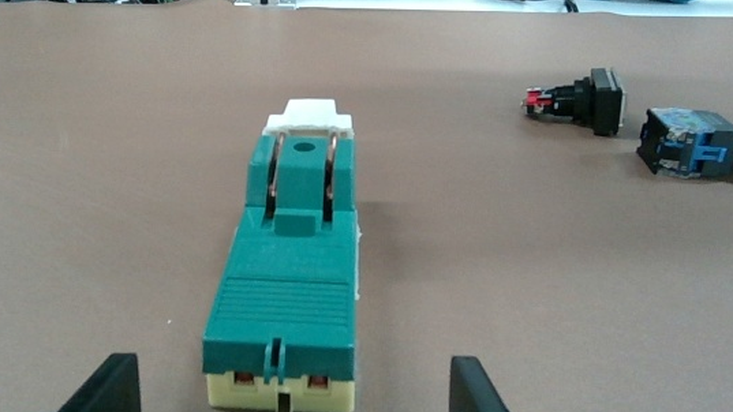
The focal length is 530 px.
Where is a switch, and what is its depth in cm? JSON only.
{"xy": [290, 262], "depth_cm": 17.4}
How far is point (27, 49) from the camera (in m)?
0.503
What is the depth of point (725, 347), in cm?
18.7
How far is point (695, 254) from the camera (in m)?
0.236
